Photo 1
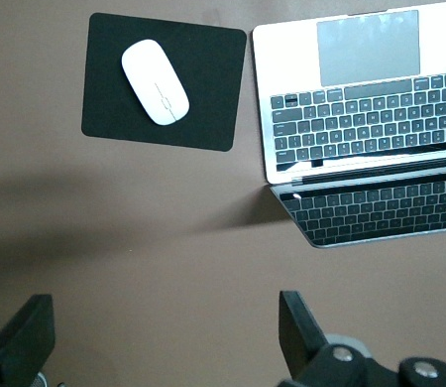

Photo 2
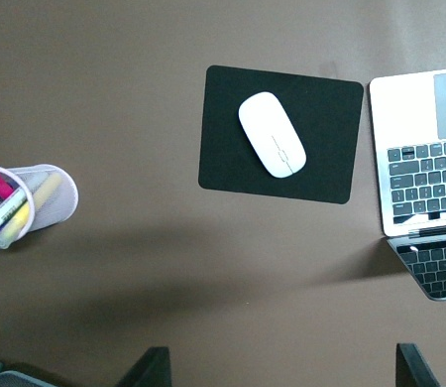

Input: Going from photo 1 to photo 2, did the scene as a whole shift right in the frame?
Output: yes
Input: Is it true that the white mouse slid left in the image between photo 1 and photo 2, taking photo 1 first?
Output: no
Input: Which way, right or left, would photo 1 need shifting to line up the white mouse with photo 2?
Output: right
